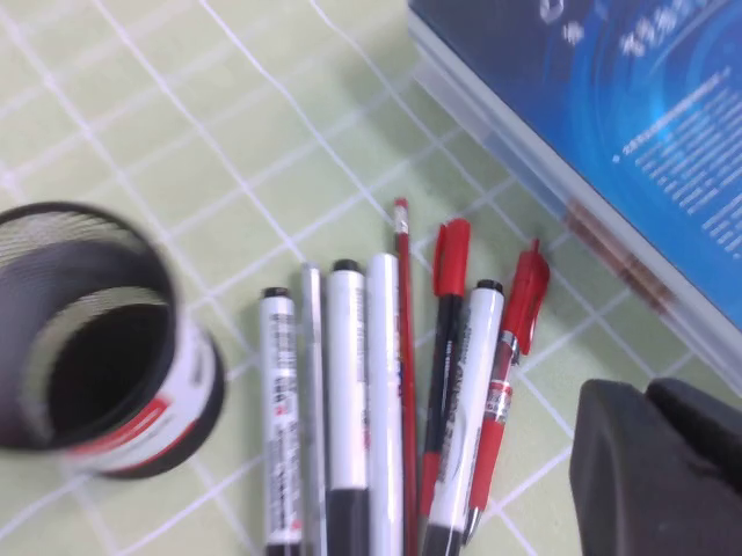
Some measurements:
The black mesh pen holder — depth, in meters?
Approximately 0.323 metres.
